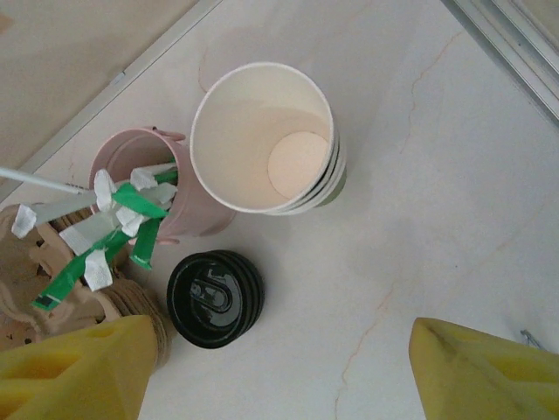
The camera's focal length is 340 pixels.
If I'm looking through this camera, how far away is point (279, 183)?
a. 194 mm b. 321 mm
b
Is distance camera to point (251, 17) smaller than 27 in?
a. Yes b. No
a
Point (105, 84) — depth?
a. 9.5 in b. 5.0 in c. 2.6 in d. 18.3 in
d
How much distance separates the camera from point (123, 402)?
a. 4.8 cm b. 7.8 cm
b
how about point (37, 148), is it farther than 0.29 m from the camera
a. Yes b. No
a
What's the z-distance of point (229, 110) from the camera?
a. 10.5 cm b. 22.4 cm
b
